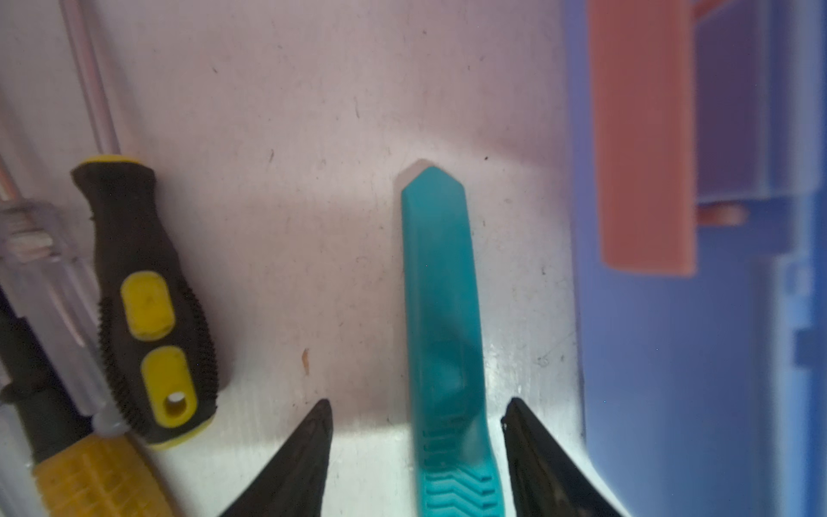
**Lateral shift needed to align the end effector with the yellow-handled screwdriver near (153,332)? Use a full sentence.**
The sideways correction needed to align the end effector with the yellow-handled screwdriver near (153,332) is 7.5 centimetres to the left.

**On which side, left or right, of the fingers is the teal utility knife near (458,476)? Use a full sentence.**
In this image, the teal utility knife near (458,476) sits on the gripper's right.

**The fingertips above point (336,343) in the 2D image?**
No.

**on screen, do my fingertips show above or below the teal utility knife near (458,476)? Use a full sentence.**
The fingertips appear above the teal utility knife near (458,476) in the picture.

